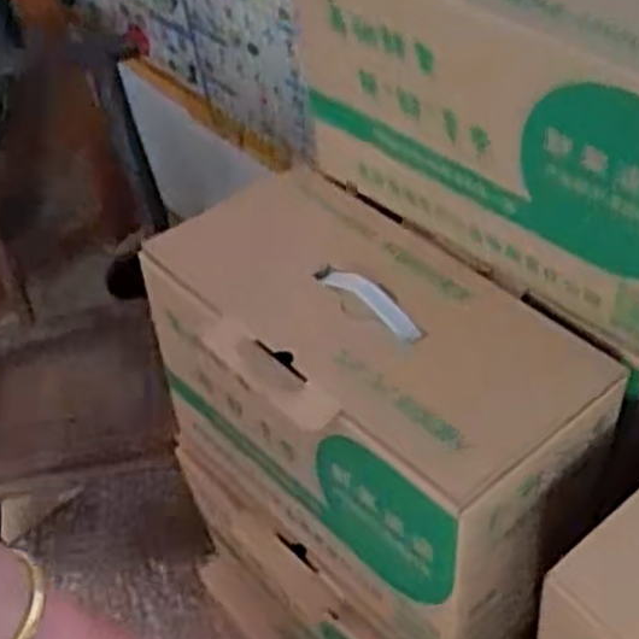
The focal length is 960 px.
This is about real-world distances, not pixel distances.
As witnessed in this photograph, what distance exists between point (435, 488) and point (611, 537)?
117mm

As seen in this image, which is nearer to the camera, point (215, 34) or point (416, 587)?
point (416, 587)

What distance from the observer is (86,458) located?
1265 mm

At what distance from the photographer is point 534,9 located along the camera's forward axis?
0.591 meters

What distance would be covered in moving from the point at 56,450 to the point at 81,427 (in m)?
0.043

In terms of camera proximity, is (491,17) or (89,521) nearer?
(491,17)

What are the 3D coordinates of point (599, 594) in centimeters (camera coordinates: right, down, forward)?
(17.4, 17.1, 57.9)

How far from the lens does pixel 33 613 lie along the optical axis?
0.463 meters

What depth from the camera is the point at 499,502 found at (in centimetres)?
62.7

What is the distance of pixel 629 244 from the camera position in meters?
0.638

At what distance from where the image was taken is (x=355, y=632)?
0.841m

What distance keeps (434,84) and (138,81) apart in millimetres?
1010

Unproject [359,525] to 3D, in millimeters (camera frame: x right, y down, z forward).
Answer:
(31, 157, 729)

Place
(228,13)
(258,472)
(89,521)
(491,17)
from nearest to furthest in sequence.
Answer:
(491,17) → (258,472) → (228,13) → (89,521)

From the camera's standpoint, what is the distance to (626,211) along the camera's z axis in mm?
623

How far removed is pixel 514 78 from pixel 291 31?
562mm

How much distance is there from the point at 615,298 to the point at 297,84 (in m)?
0.699

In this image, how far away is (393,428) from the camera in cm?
64.1

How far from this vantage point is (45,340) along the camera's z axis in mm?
1400

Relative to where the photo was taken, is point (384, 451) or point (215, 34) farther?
point (215, 34)

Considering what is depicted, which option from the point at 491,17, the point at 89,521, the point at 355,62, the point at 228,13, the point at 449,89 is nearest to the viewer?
the point at 491,17

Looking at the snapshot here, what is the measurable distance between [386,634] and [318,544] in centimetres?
9.5

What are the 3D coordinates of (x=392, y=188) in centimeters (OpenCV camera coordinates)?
(6.1, -10.7, 79.3)
